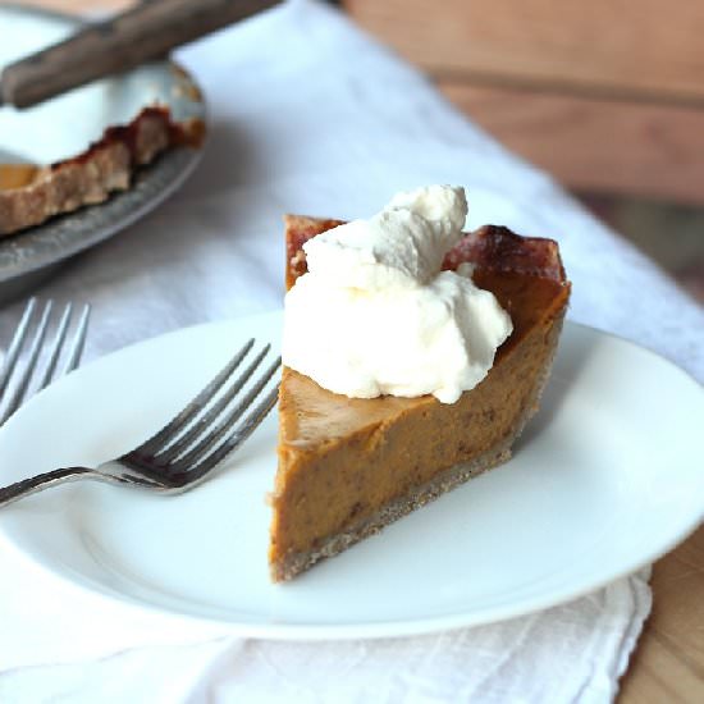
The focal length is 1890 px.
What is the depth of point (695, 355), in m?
0.61
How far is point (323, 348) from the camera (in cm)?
50.4
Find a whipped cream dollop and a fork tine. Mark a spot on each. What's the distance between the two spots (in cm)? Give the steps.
Whipped cream dollop: pixel (394, 306), depth ≈ 49.7 cm
Fork tine: pixel (193, 406), depth ≈ 53.1 cm
Difference in the image plane ≈ 6.2 cm
Depth difference = 53.1 - 49.7 = 3.4 cm
Distance = √(difference in the image plane² + depth difference²) = √(6.2² + 3.4²) = 7.1 cm
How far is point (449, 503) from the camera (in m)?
0.51
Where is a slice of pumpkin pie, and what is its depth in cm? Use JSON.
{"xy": [403, 364], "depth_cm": 49.5}
